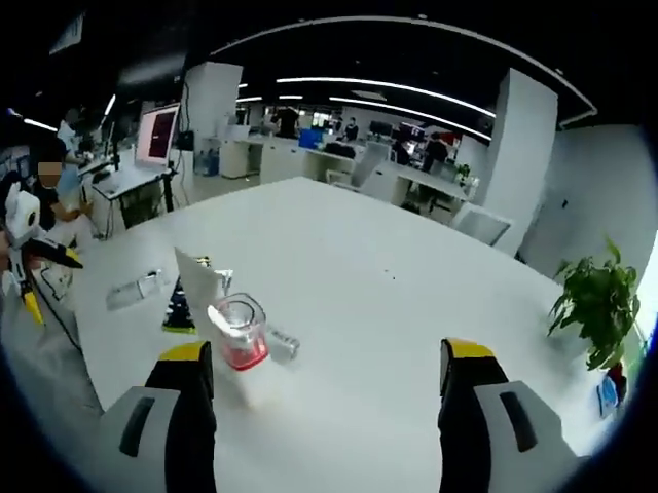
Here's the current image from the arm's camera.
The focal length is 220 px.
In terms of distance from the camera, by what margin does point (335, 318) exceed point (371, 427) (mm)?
~165 millimetres
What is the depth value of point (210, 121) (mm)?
~3394 millimetres
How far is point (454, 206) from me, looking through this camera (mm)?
~2889 millimetres
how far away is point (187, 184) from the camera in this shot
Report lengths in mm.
~1908 millimetres
